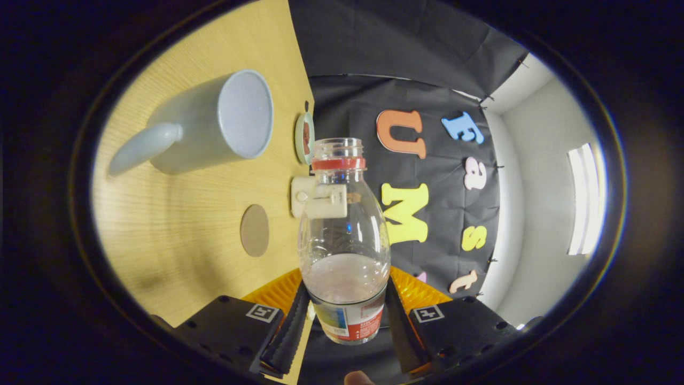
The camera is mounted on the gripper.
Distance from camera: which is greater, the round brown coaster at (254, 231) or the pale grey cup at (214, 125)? the round brown coaster
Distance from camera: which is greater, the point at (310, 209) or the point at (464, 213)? the point at (464, 213)
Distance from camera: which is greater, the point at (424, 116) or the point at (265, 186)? the point at (424, 116)
